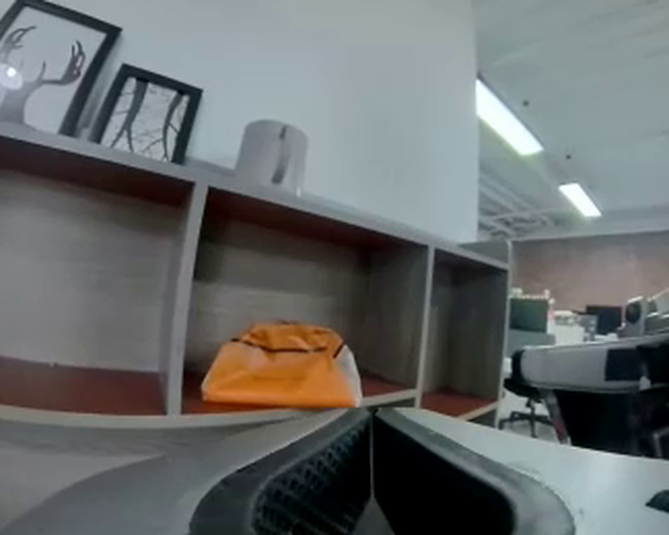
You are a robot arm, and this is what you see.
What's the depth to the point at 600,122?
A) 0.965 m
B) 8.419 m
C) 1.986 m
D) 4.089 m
C

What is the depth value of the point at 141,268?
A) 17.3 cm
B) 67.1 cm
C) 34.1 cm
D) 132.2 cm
C

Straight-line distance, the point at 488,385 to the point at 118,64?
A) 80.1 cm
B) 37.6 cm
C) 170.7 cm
A

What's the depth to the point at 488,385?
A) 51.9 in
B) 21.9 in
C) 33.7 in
B

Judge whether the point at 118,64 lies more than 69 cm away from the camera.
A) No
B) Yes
A

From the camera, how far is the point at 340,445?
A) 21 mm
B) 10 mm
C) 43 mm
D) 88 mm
D

